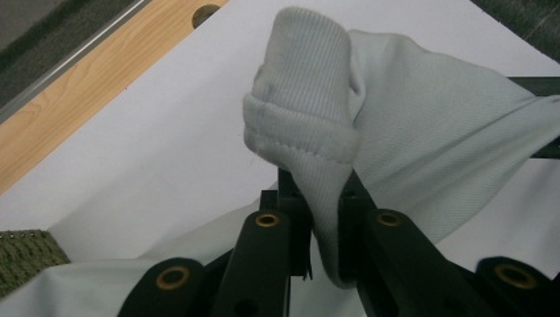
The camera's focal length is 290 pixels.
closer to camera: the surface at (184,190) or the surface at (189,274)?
The surface at (189,274).
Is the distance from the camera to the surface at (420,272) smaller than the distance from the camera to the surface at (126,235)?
Yep.
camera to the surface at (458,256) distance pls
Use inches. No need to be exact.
12in.
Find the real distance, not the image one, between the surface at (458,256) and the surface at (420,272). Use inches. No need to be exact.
12in.
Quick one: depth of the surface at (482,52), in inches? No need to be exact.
14in.
